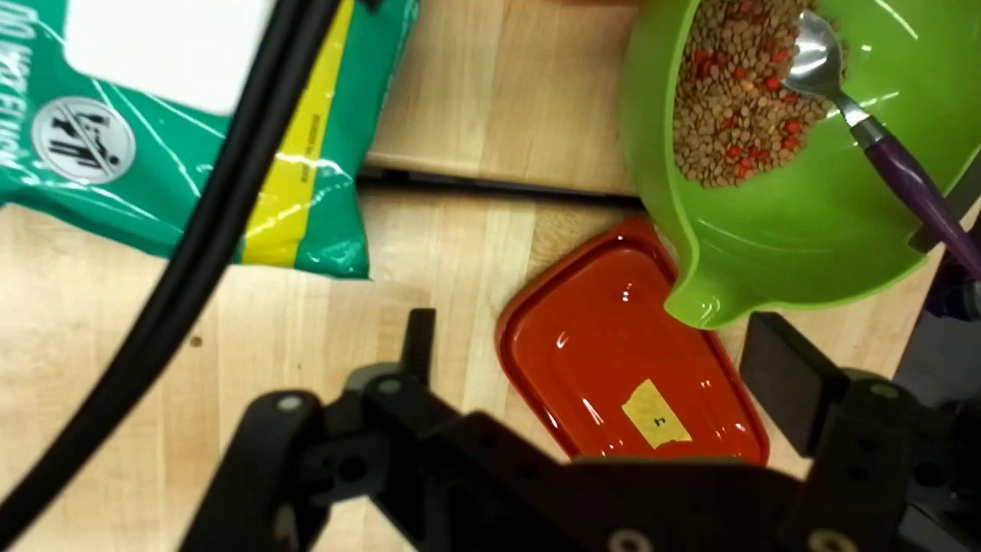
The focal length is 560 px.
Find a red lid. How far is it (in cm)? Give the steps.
Location: (605, 338)
Edge pixels: (547, 429), (711, 332)
Span in pixels = √((711 - 547)² + (429 - 332)²) = 191 px
Physical span ≈ 11.7 cm
Distance from the camera = focal length · physical span / span in pixels = 560 · 11.7 / 191 = 34.3 cm
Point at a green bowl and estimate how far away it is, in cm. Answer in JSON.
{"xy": [804, 238], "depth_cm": 30.3}
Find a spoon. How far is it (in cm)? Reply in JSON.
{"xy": [893, 162], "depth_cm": 26.6}
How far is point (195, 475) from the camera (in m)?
0.307
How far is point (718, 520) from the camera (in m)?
0.083
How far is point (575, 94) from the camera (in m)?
0.285
